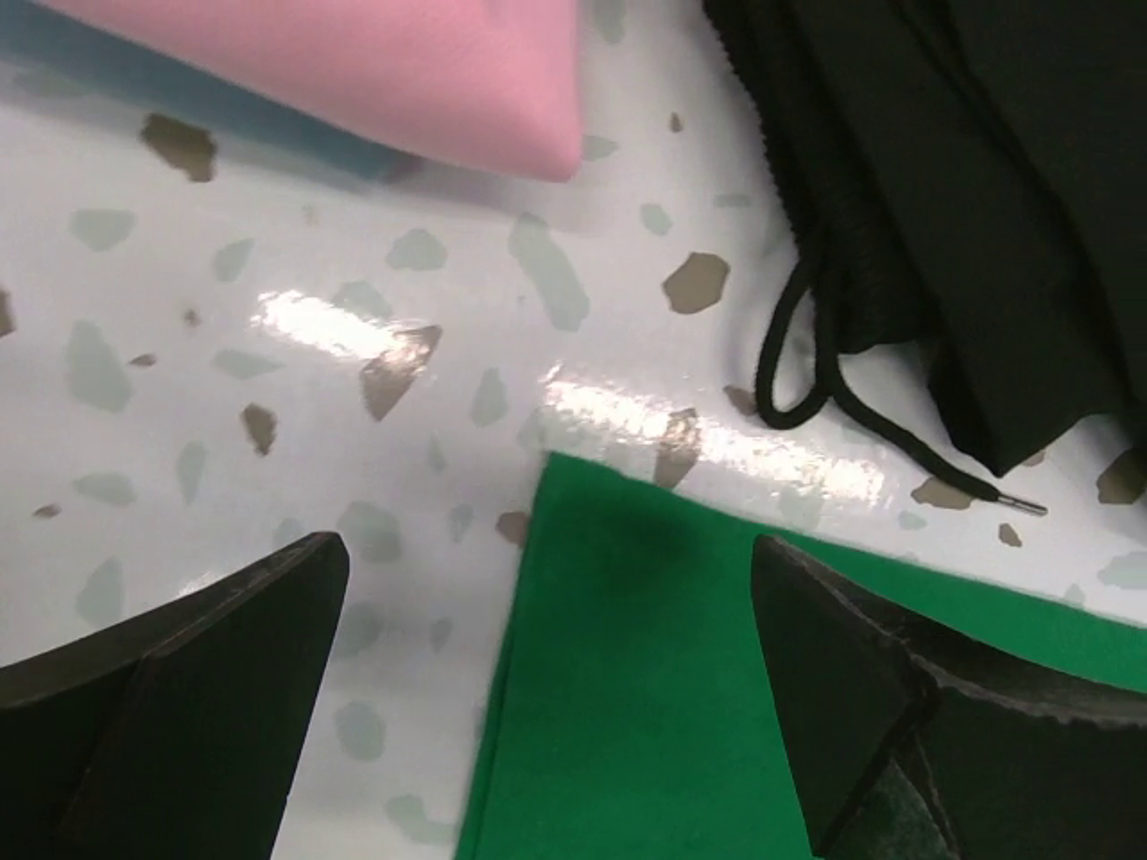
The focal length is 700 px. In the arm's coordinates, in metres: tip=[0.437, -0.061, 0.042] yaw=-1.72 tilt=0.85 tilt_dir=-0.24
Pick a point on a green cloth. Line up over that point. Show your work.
Green cloth: at (631, 744)
Where the gripper would land: (538, 532)
Offset right in the image: about 0.025 m
Offset up in the image: about -0.056 m
Image right, in the arm's axes = (cos(yaw), sin(yaw)) = (cos(-1.72), sin(-1.72)) = (-0.149, -0.989)
Image up, in the arm's axes = (-sin(yaw), cos(yaw)) = (0.989, -0.149)
Move = offset right * image right + offset up * image up = 0.025 * (-0.149, -0.989) + (-0.056) * (0.989, -0.149) = (-0.059, -0.016) m
New position = tip + move = (0.437, -0.061) + (-0.059, -0.016) = (0.378, -0.077) m
Distance to move = sqrt((-0.059)^2 + (-0.016)^2) = 0.061 m
Lined up already (within 0.02 m)? 0.061 >= 0.02, so no
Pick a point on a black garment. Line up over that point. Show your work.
Black garment: at (957, 144)
Where the gripper would land: (538, 532)
Offset right in the image: about 0.080 m
Offset up in the image: about 0.084 m
Image right, in the arm's axes = (cos(yaw), sin(yaw)) = (cos(-1.72), sin(-1.72)) = (-0.149, -0.989)
Image up, in the arm's axes = (-sin(yaw), cos(yaw)) = (0.989, -0.149)
Move = offset right * image right + offset up * image up = 0.080 * (-0.149, -0.989) + 0.084 * (0.989, -0.149) = (0.071, -0.092) m
New position = tip + move = (0.437, -0.061) + (0.071, -0.092) = (0.508, -0.153) m
Distance to move = sqrt(0.071^2 + (-0.092)^2) = 0.116 m
Lined up already (within 0.02 m)? 0.116 >= 0.02, so no
